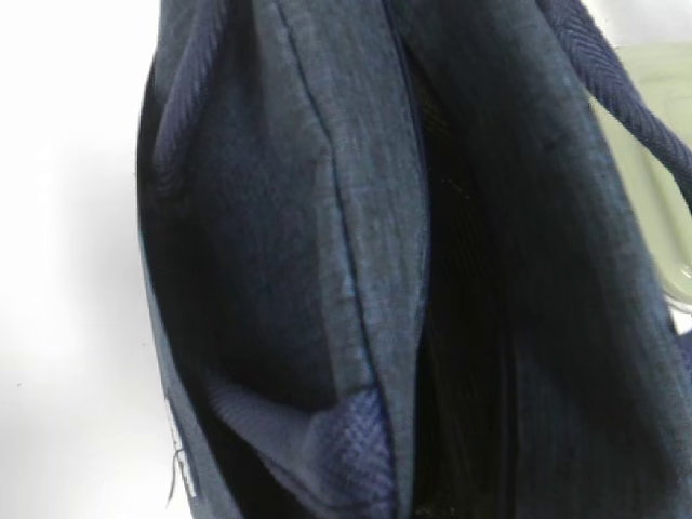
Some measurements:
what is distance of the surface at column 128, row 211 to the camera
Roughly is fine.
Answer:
31 cm
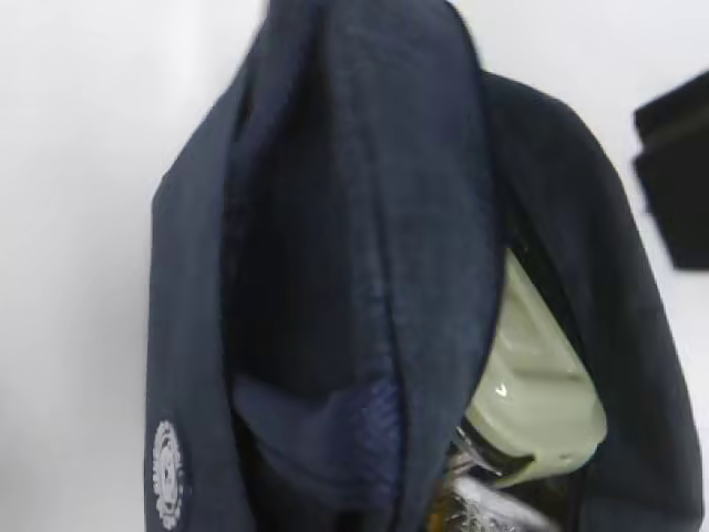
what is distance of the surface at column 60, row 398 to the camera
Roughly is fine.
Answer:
31 cm
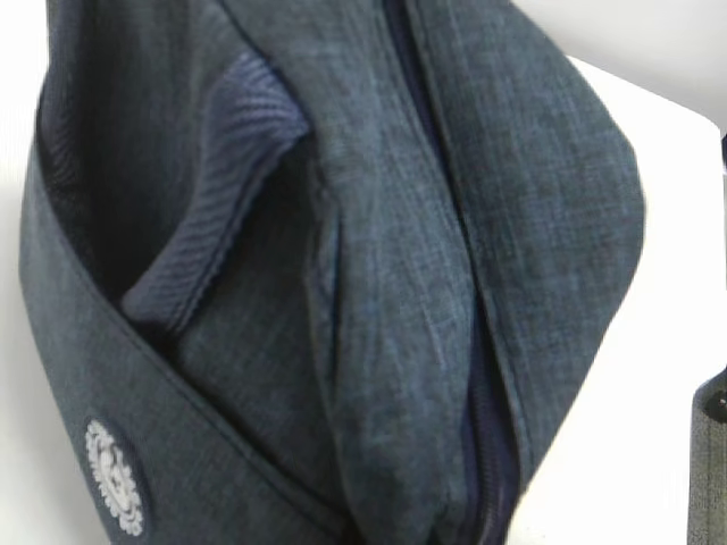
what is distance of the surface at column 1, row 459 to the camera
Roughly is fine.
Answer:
23 cm
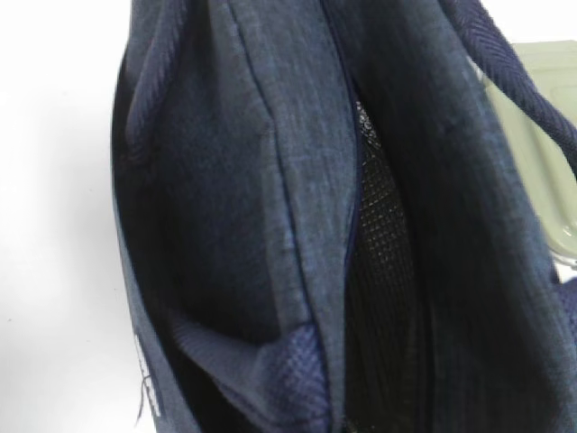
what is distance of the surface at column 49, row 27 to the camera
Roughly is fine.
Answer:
32 cm
